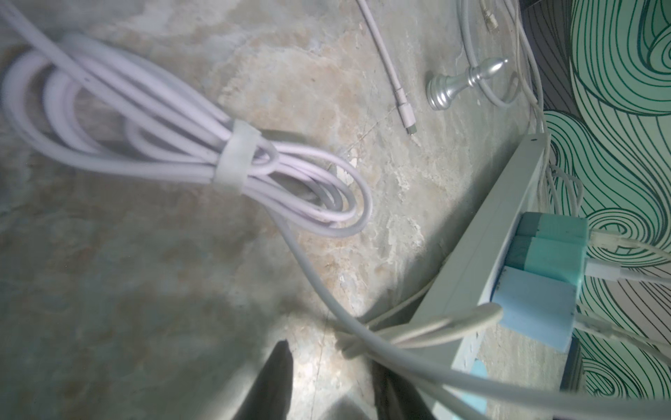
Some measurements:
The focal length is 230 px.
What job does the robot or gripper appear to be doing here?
It seems to be tidying or handling cables around a power strip.

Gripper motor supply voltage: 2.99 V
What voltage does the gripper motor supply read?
2.99 V

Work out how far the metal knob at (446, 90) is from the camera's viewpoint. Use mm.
203 mm

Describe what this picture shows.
A bundled white cable lies on a marbled surface near a white power strip with blue and teal adapters plugged in, along with loose cables, a silver knob-like object and a swirl-patterned backdrop.

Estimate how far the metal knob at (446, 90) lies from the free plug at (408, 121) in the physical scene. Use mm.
57 mm

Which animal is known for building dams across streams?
The beaver

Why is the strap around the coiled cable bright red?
The strap around the coiled cable is actually white, not red.

